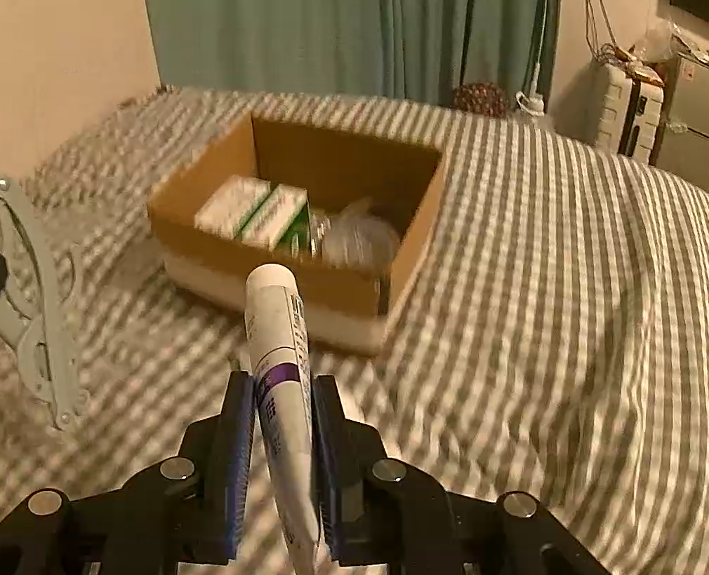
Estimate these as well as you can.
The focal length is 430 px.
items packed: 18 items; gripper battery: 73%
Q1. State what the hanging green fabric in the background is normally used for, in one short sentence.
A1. It is used to cover a window or screen off part of a room.

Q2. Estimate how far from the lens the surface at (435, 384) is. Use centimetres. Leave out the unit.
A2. 32.7

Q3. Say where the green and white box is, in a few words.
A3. Inside the open cardboard box

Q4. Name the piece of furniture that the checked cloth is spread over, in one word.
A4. Bed

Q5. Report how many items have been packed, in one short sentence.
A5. 18 items have been packed.

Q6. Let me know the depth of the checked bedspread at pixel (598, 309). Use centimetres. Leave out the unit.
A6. 36.7

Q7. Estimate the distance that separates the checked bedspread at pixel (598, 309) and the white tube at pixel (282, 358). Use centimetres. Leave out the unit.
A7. 36.1

